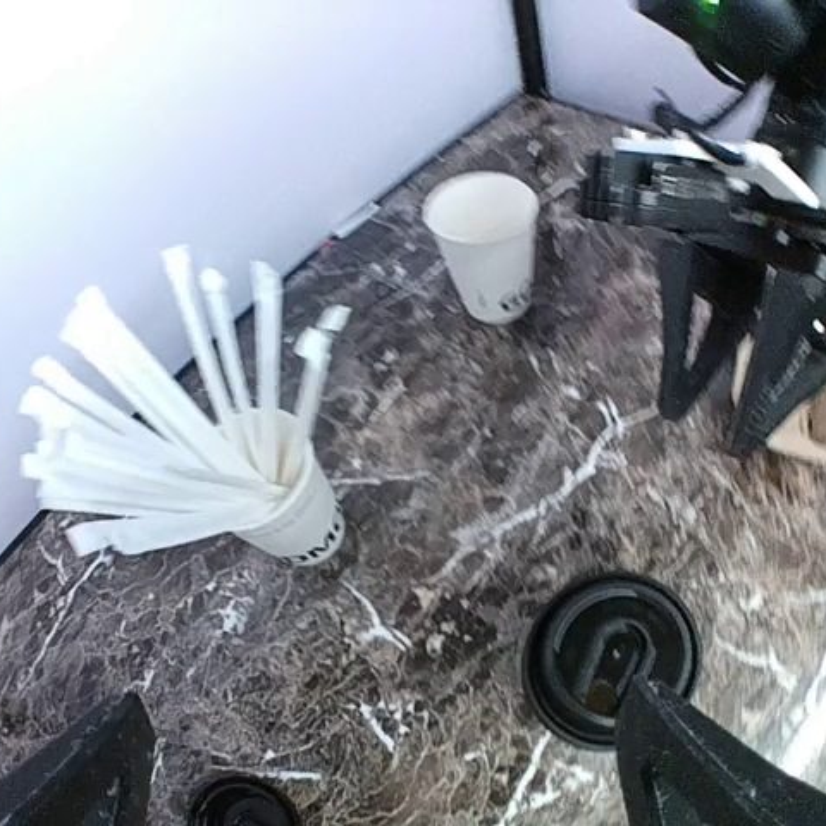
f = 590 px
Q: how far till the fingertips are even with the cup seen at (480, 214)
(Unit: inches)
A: 16.0 inches.
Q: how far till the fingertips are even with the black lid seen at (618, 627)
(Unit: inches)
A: 4.7 inches.
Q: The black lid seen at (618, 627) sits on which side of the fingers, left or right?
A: Right.
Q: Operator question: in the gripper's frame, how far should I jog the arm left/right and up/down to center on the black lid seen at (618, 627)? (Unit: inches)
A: Right: 4.3 inches, then down: 3.9 inches.
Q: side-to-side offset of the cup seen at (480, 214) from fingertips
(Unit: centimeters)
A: Right: 8.0 centimeters.
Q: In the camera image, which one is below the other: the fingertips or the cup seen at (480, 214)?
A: The fingertips.
